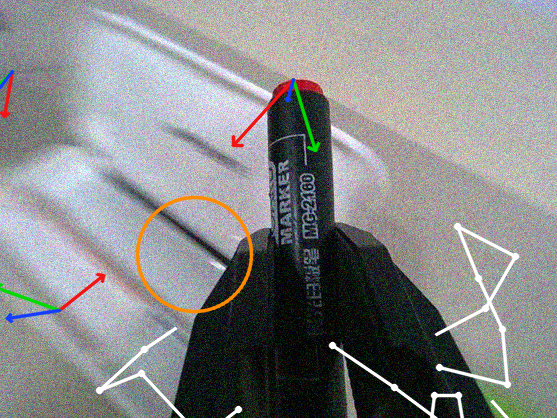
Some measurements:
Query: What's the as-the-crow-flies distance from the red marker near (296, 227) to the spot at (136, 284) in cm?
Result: around 14.7 cm
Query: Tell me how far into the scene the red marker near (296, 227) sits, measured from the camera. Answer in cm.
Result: around 8.6 cm
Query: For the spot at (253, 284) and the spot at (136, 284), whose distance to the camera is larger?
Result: the spot at (136, 284)
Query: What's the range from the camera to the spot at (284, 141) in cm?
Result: around 9.3 cm
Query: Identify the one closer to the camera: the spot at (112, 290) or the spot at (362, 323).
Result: the spot at (362, 323)
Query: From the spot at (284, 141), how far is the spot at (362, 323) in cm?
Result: around 5.0 cm
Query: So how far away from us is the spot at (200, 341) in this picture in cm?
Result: around 6.1 cm
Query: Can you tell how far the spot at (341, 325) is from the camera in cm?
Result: around 7.9 cm
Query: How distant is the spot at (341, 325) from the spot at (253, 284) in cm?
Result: around 2.6 cm
